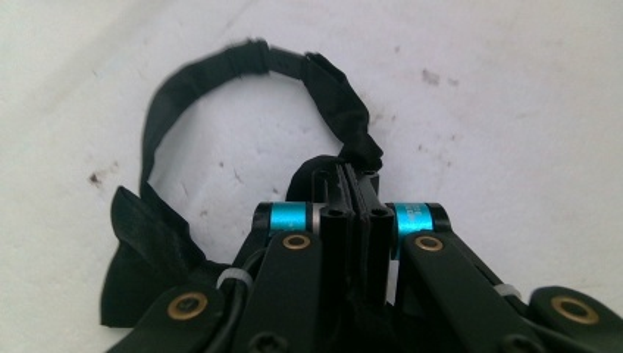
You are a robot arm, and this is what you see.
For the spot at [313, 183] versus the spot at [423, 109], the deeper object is the spot at [423, 109].
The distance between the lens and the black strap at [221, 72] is 5.7 in.
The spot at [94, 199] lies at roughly 5.0 in from the camera.
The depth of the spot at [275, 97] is 5.5 in.
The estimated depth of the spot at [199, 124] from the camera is 5.4 in.
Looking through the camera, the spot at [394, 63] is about 5.6 in away.
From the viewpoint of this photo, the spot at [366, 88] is 5.5 in away.
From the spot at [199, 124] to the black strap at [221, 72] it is 1.1 in.
